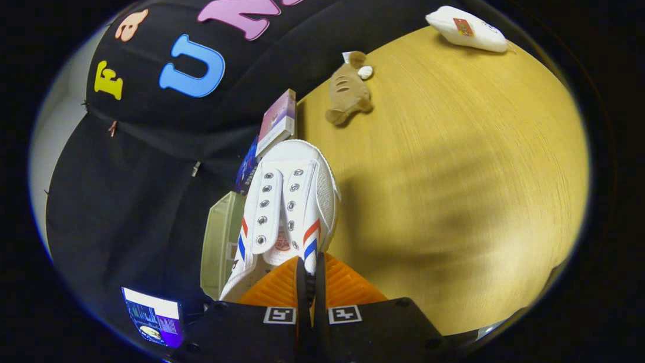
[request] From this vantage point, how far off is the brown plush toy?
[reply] about 38.9 cm
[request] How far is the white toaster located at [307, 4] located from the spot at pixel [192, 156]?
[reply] not in the image
